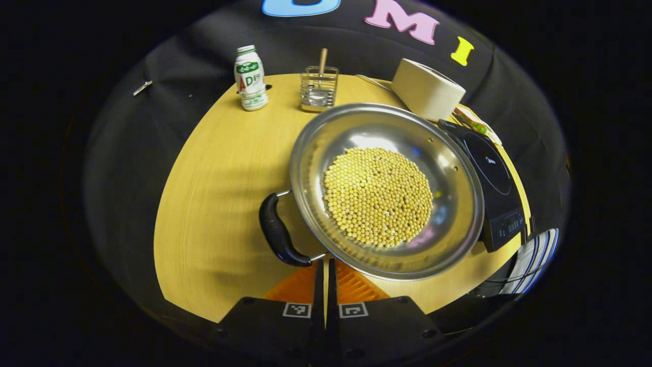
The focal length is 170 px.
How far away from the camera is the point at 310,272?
11.2cm

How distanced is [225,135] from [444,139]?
428 millimetres

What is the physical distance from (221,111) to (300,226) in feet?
1.291

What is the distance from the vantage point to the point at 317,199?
0.206 metres

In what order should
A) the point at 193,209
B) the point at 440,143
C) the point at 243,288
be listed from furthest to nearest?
1. the point at 440,143
2. the point at 193,209
3. the point at 243,288

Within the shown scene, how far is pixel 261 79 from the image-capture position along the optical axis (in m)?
0.268

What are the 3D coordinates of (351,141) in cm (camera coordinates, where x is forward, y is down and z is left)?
(25.5, -8.4, -4.2)

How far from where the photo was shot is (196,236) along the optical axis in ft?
0.572

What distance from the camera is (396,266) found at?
0.148 metres

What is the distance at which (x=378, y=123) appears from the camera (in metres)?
0.247

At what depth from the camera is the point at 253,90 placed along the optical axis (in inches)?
11.01

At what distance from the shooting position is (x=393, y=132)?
0.257 metres

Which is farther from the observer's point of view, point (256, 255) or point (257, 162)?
point (257, 162)

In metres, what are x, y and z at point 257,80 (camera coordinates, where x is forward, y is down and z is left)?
(0.263, -0.267, 0.151)

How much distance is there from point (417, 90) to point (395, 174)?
0.313m

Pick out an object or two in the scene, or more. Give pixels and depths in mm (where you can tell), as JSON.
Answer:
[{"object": "small bottle", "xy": [250, 77], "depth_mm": 245}, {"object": "white toaster", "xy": [428, 86], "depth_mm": 273}, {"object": "wire basket", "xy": [319, 89]}, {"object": "black induction cooktop", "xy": [491, 174]}, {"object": "wide steel pot", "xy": [447, 168], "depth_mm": 231}]

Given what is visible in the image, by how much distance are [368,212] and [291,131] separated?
0.732 ft

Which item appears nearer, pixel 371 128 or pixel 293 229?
pixel 293 229
